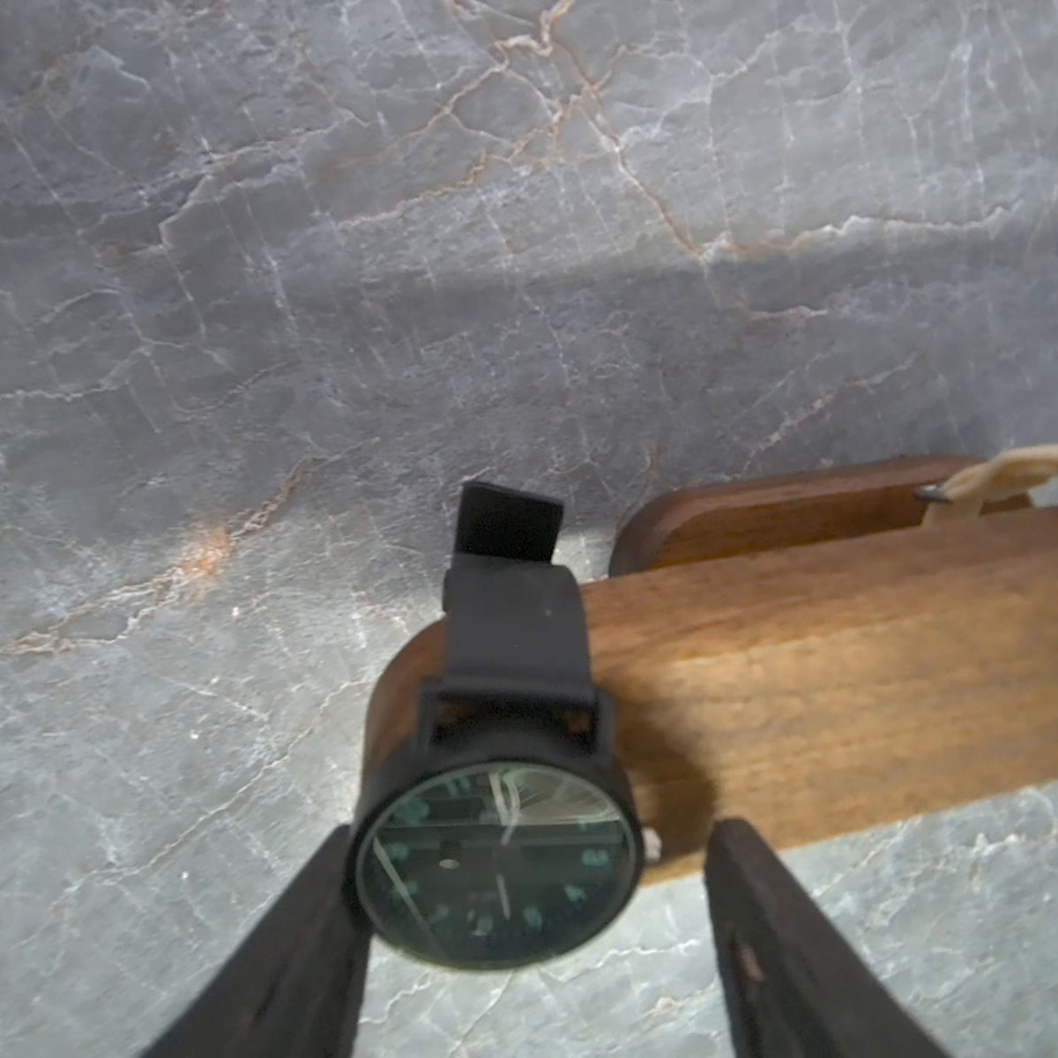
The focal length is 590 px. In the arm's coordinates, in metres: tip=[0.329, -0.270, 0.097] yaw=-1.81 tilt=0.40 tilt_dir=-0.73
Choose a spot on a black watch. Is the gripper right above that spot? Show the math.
Black watch: pixel (498, 861)
Where the gripper would land: (530, 857)
Gap right in the image ~ -0.007 m
Gap up in the image ~ 0.011 m
Image right, in the arm's axes = (cos(yaw), sin(yaw)) = (cos(-1.81), sin(-1.81)) = (-0.237, -0.972)
Image up, in the arm's axes = (-sin(yaw), cos(yaw)) = (0.972, -0.237)
Move = gap right * image right + gap up * image up = -0.007 * (-0.237, -0.972) + 0.011 * (0.972, -0.237) = (0.012, 0.004) m
Goal = tip + move = (0.329, -0.270) + (0.012, 0.004) = (0.341, -0.266) m
Distance to move = sqrt(0.012**2 + 0.004**2) = 0.013 m
Lined up (within 0.02 m)? 0.013 < 0.02, so yes
